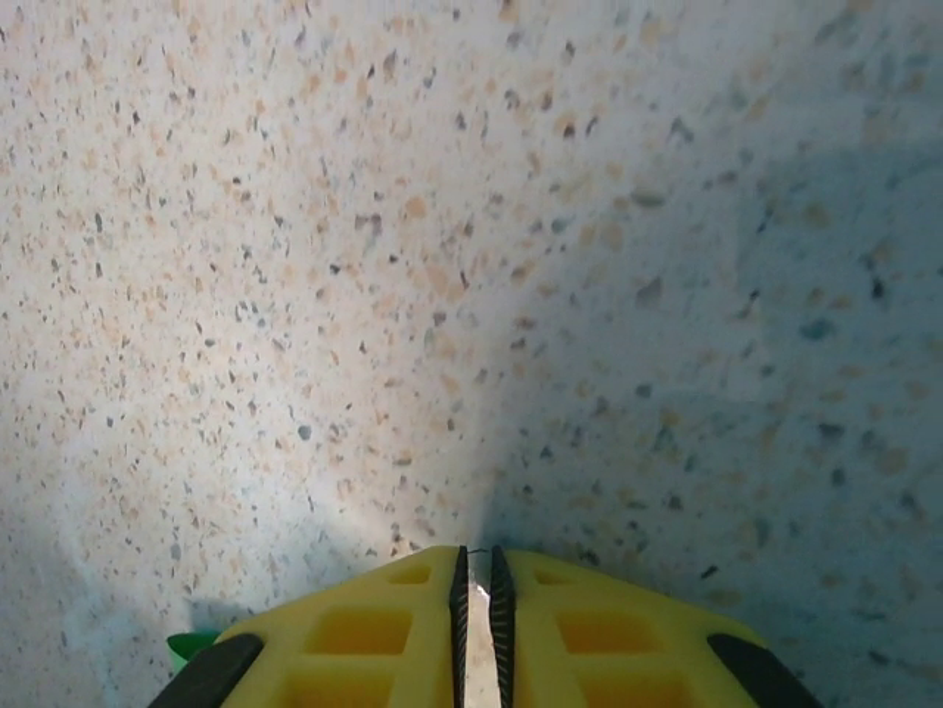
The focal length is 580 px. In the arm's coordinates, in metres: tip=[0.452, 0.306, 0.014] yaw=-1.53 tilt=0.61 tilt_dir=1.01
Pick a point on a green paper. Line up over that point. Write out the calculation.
Green paper: at (184, 642)
Where the gripper would land: (489, 567)
Error right in the image ≈ -0.085 m
Error up in the image ≈ -0.040 m
Image right, in the arm's axes = (cos(yaw), sin(yaw)) = (cos(-1.53), sin(-1.53)) = (0.041, -0.999)
Image up, in the arm's axes = (-sin(yaw), cos(yaw)) = (0.999, 0.041)
Move = error right · image right + error up · image up = -0.085 · (0.041, -0.999) + (-0.040) · (0.999, 0.041) = (-0.043, 0.083) m
Goal = tip + move = (0.452, 0.306) + (-0.043, 0.083) = (0.409, 0.389) m
Length of the move = √((-0.043)² + 0.083²) = 0.093 m
Lined up before the move (within 0.02 m)? 0.093 ≥ 0.02, so no
